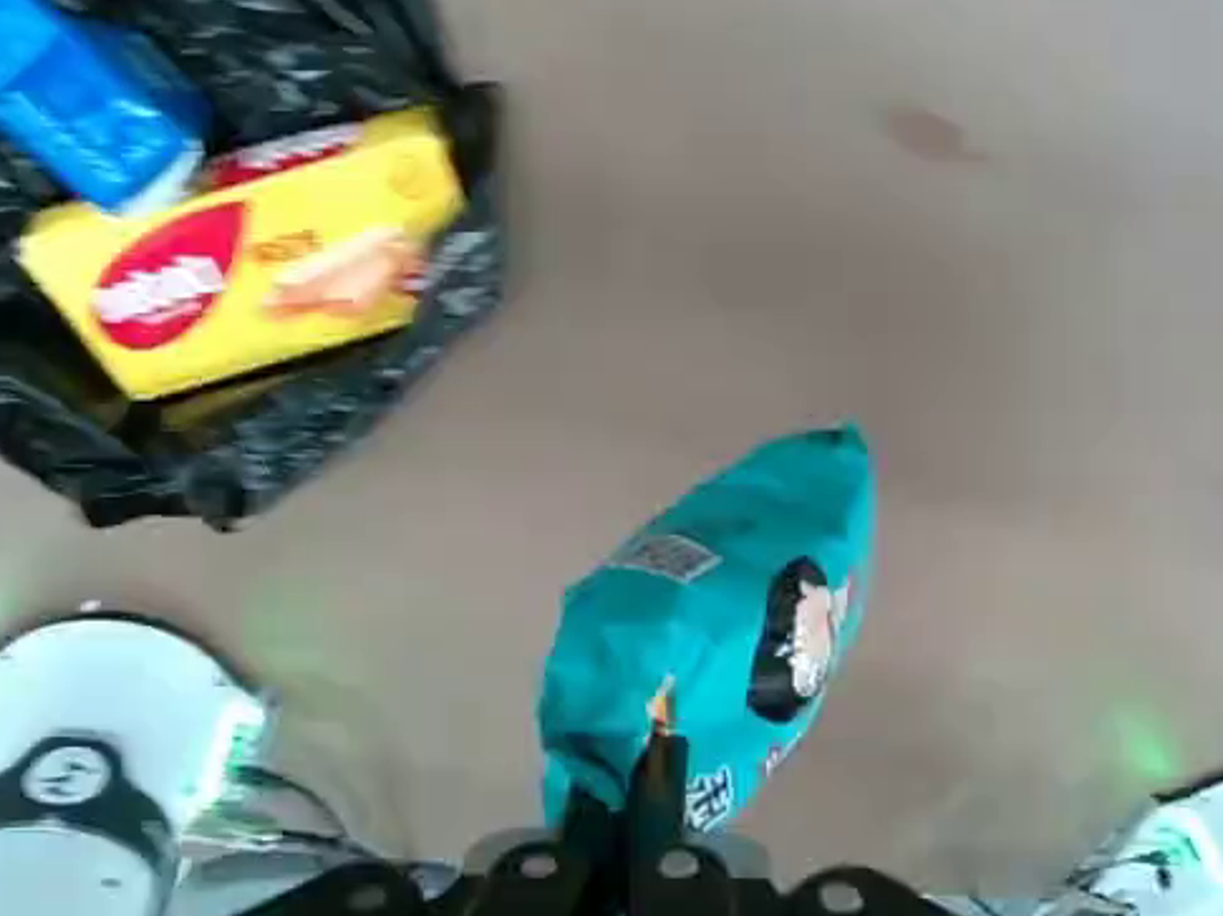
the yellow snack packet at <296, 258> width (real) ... 100 mm
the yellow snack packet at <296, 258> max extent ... 201 mm
